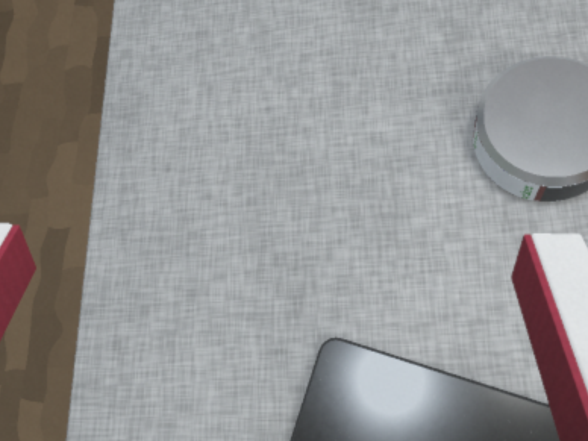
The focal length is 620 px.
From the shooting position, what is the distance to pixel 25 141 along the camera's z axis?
4.663ft

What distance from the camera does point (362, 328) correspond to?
378 millimetres

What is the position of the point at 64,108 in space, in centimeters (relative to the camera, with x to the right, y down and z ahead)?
(-52.3, -25.6, 142.8)

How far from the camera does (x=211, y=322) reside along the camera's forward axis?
0.399 metres

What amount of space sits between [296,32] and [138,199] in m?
0.166

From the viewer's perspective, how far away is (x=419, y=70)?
0.423 metres

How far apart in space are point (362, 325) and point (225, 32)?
0.792 ft

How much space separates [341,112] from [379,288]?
125 millimetres

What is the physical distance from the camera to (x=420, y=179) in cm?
39.9

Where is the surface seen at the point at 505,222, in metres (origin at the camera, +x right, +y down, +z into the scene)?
(0.130, 0.001, 0.379)

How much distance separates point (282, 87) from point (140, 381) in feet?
0.720

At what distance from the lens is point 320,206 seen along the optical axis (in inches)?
16.04

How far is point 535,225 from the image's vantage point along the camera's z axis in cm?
37.5

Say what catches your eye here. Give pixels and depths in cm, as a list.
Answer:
- can [549, 128]: 35.6 cm
- phone [422, 431]: 34.6 cm

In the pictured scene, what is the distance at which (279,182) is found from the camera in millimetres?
419
